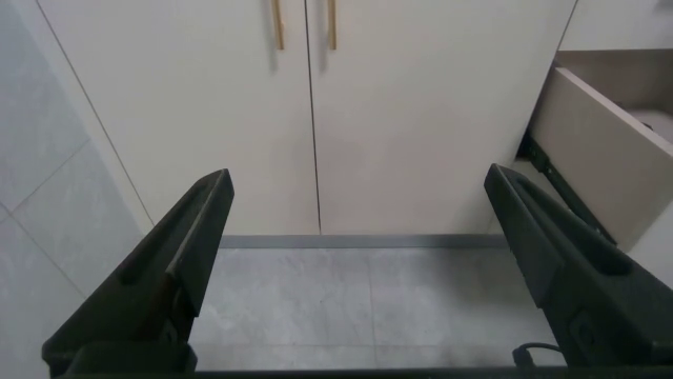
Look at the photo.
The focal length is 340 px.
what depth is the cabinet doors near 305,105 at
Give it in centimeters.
62.6 cm
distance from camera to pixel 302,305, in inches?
33.3 in
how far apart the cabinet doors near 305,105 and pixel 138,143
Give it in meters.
0.345 m
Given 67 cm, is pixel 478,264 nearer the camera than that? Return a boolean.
false
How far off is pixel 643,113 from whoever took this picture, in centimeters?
66.9 cm
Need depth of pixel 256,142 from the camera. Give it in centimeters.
67.5 cm
